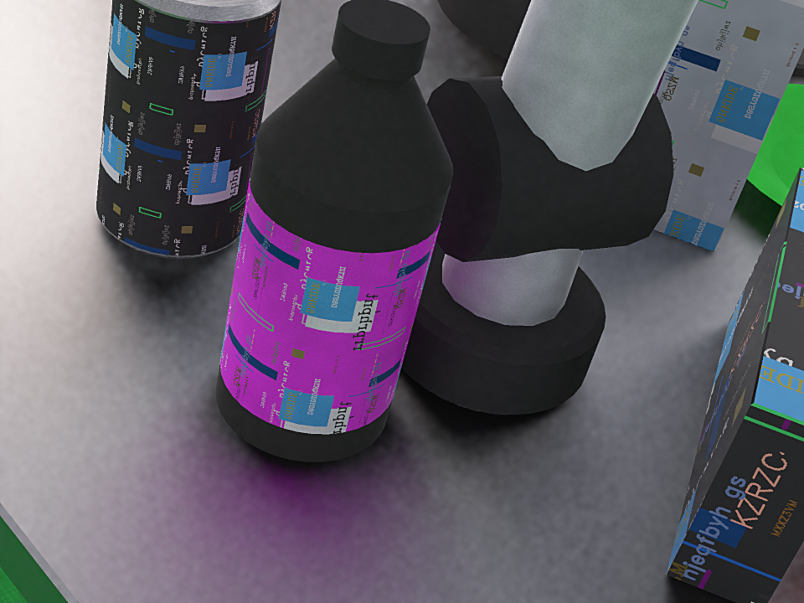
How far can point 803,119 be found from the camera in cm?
79.7

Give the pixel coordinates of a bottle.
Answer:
[335,244]

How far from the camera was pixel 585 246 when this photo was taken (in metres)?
0.529

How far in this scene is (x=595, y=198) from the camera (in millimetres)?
503

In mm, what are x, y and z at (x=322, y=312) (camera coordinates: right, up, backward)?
(-27, -4, -466)

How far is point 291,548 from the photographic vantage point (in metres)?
0.477

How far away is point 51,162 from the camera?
0.627m

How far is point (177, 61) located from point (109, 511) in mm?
174

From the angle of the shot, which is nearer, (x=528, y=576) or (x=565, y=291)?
(x=528, y=576)

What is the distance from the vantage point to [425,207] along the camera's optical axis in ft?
1.480

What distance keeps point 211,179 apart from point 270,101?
15.3cm

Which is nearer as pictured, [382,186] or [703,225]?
[382,186]

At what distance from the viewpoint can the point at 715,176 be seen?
25.91 inches

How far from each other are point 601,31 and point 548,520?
183 millimetres

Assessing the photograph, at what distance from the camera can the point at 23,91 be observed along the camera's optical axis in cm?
66.7

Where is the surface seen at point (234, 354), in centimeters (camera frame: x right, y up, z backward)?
(-6.1, -2.0, -50.0)

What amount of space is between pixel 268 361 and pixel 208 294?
0.324ft

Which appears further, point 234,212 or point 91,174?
point 91,174
